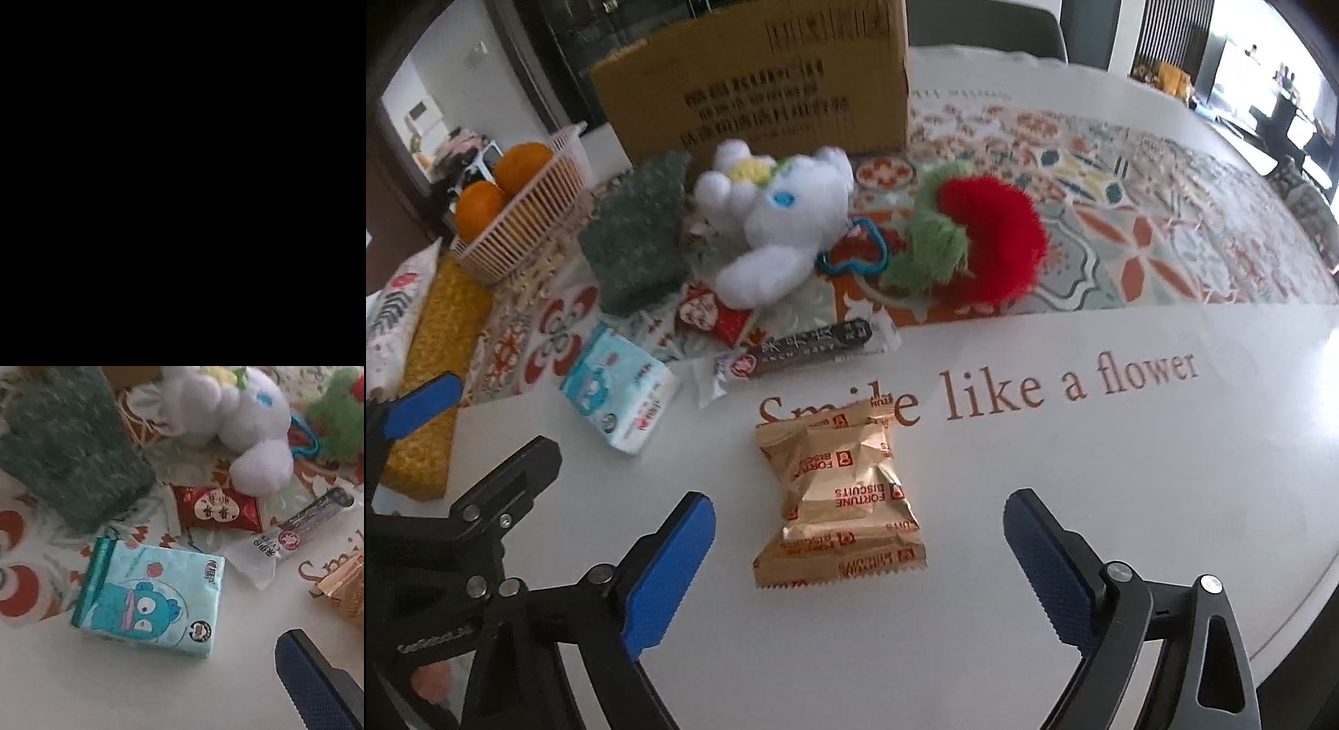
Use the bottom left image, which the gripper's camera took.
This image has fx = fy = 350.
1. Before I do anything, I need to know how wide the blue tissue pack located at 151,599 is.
69 mm
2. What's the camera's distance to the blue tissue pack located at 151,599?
166 mm
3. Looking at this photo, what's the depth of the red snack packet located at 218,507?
200 mm
